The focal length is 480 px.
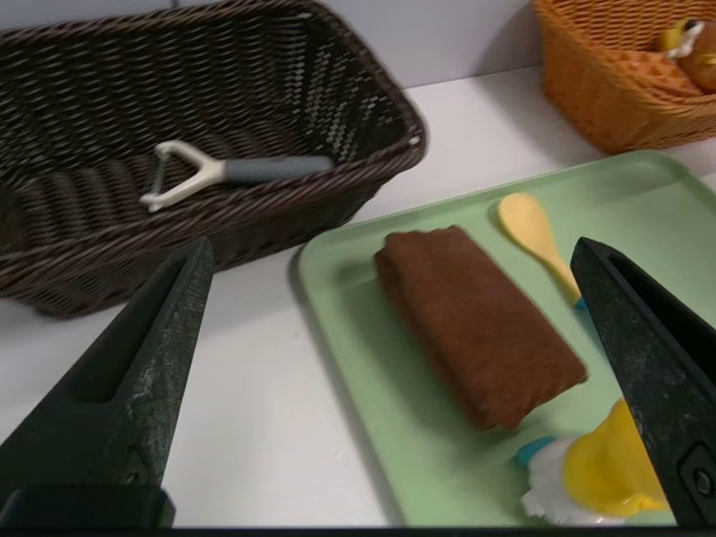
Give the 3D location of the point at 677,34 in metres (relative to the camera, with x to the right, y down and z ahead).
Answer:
(0.358, -0.262, 0.539)

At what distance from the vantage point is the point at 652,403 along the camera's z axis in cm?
8.9

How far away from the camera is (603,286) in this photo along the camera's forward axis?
10.7cm

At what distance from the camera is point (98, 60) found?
1.106ft

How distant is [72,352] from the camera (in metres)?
0.301

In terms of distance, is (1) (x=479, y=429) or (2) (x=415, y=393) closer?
(1) (x=479, y=429)

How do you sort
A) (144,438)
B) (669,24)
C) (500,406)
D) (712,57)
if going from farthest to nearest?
(669,24) → (712,57) → (500,406) → (144,438)

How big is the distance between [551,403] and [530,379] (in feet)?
0.213

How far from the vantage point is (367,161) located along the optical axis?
0.942 ft

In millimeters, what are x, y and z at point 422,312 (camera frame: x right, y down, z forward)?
(37, 25, 279)

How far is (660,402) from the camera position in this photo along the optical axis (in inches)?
3.39

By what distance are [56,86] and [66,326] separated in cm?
17.1

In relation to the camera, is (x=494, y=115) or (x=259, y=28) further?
(x=494, y=115)

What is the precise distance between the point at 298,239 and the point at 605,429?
0.751 ft

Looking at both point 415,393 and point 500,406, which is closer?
point 500,406

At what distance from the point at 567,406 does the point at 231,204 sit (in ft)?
0.809

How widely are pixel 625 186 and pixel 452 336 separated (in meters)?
0.285

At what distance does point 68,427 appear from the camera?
0.221 ft

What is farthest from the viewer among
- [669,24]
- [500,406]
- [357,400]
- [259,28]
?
[669,24]

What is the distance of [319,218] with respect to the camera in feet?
1.109

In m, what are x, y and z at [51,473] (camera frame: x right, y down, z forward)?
(-0.040, 0.027, 0.061)

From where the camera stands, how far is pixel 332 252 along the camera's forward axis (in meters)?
0.364

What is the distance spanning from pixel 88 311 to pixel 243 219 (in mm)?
136
